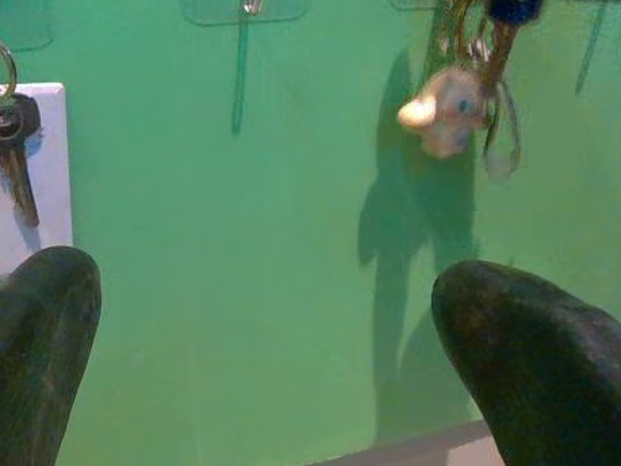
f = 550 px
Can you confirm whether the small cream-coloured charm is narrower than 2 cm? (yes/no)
No.
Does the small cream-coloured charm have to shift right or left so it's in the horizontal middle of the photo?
Left.
